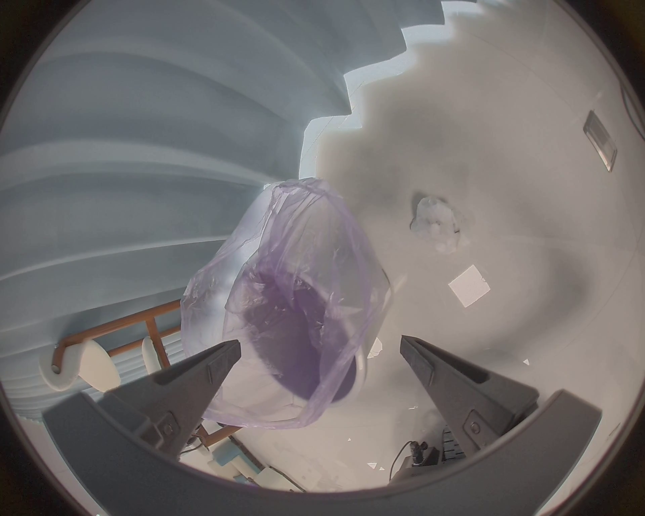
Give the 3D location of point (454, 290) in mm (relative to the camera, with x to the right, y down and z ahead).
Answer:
(285, 68, 314)

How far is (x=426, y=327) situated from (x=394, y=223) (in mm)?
260

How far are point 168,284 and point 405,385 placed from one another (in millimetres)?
734

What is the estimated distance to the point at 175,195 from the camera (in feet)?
0.981

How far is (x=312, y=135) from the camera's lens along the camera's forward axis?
46.1 centimetres

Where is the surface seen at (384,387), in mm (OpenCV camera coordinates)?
(188, 385, 431)

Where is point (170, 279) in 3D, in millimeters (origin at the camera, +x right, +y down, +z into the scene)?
(-432, 59, 396)

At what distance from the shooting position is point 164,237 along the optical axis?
0.295m

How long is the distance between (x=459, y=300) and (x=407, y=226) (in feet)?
0.661

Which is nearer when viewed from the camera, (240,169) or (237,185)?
(240,169)

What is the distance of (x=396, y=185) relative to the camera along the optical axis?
0.346m

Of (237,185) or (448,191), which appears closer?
(448,191)

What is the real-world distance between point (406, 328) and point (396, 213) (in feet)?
0.910

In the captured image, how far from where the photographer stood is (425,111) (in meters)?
0.276

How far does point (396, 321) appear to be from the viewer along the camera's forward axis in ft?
1.304

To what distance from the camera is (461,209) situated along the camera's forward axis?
0.281 m

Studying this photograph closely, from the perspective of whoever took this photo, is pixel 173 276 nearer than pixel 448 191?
No

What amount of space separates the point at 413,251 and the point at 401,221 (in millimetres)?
68

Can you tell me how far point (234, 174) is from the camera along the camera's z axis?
0.335 metres

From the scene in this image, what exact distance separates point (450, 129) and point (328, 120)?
333 mm

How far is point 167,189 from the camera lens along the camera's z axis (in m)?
0.281
